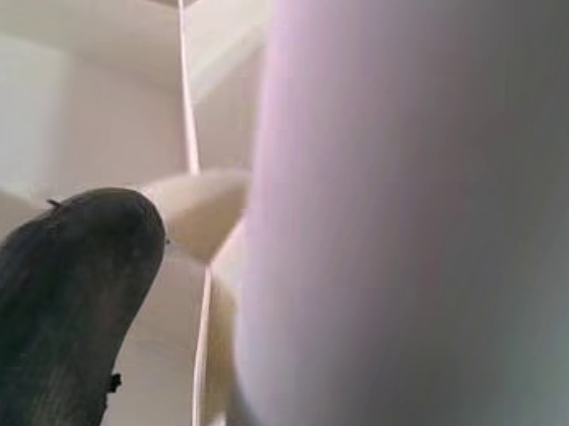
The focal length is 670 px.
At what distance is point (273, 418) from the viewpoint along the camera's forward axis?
65 mm

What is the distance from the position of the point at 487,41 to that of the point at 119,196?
57 mm

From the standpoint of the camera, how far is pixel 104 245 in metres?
0.079

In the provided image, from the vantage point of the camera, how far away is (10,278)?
68 millimetres

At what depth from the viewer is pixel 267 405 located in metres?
0.065

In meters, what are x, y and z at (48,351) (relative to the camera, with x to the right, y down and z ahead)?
(-0.024, 0.014, 0.069)

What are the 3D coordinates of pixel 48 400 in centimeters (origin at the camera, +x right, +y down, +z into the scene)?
(-2.3, 1.8, 6.8)

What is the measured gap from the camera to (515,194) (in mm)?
53

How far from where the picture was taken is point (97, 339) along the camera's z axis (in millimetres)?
76

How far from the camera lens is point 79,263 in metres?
0.075

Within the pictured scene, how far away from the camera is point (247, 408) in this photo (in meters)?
0.069

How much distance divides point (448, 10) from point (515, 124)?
0.011m

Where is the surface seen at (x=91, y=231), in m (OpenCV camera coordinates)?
(-0.023, 0.002, 0.078)

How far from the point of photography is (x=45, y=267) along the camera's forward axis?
0.071 m
